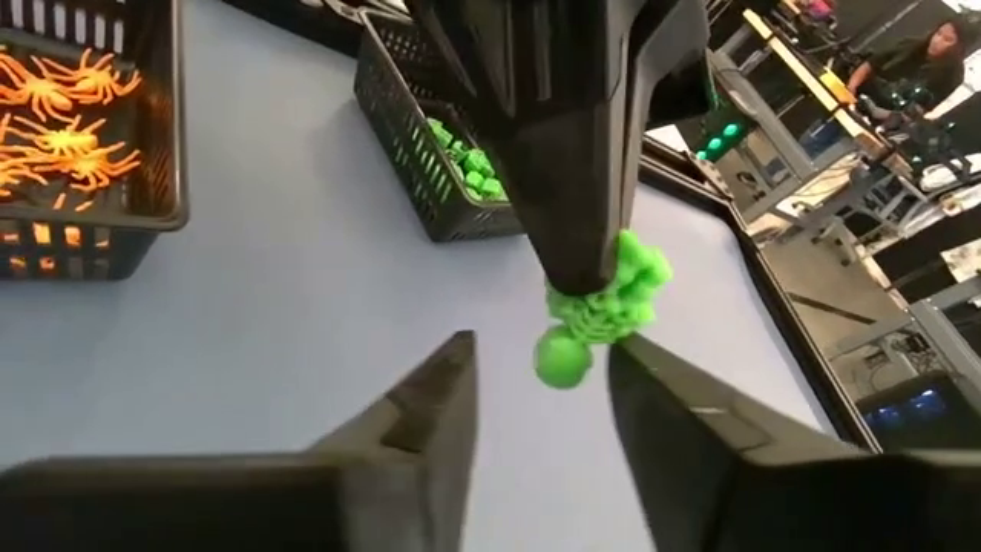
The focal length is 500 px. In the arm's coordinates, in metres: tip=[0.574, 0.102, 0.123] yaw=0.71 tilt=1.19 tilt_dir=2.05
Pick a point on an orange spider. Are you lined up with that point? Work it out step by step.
Orange spider: at (94, 85)
Where the gripper would land if it went straight down: (537, 357)
Offset right in the image ~ -0.157 m
Offset up in the image ~ 0.149 m
Image right, in the arm's axes = (cos(yaw), sin(yaw)) = (cos(0.71), sin(0.71)) = (0.758, 0.652)
Image up, in the arm's axes = (-sin(yaw), cos(yaw)) = (-0.652, 0.758)
Move = offset right * image right + offset up * image up = -0.157 * (0.758, 0.652) + 0.149 * (-0.652, 0.758) = (-0.216, 0.011) m
Target = tip + move = (0.574, 0.102) + (-0.216, 0.011) = (0.358, 0.113) m
Distance to move = sqrt((-0.216)**2 + 0.011**2) = 0.216 m
Lined up (within 0.02 m)? 0.216 >= 0.02, so no
